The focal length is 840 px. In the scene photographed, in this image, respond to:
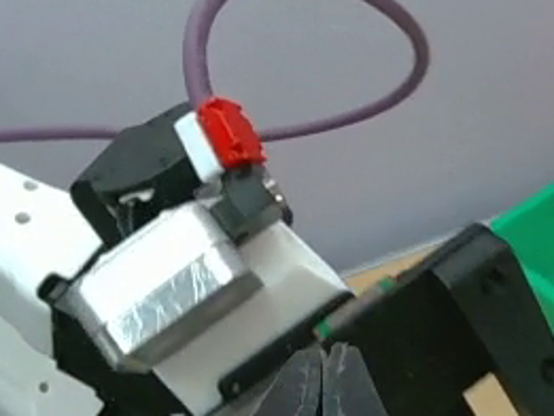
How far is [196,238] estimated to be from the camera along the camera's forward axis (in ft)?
0.71

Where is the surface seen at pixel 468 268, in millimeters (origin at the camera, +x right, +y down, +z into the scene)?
(54, 17, 234)

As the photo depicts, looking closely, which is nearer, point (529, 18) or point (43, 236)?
point (43, 236)

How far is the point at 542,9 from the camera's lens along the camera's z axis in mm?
706

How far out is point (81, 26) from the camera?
694 mm

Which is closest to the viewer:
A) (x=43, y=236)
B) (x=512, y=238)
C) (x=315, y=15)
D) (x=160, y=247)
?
(x=160, y=247)

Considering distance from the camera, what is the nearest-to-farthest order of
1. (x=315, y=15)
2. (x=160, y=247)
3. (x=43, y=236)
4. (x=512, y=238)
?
(x=160, y=247) → (x=43, y=236) → (x=512, y=238) → (x=315, y=15)

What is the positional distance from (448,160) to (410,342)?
0.55 meters

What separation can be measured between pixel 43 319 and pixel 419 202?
49.8cm

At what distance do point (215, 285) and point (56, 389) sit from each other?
33.0cm

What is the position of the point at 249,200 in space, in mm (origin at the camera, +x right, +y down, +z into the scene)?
(-7, -2, 221)

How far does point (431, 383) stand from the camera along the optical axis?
25.5 cm

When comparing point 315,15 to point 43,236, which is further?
point 315,15

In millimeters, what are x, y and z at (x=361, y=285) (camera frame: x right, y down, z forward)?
(79, 72, 770)

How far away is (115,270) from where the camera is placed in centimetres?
21.6

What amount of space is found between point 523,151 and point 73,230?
1.703ft

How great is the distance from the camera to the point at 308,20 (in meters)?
0.70

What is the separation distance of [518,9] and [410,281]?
52.8cm

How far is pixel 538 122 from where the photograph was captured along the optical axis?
0.76m

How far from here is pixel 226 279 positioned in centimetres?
21.3

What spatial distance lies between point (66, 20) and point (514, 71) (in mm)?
378

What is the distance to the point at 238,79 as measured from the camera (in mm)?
725
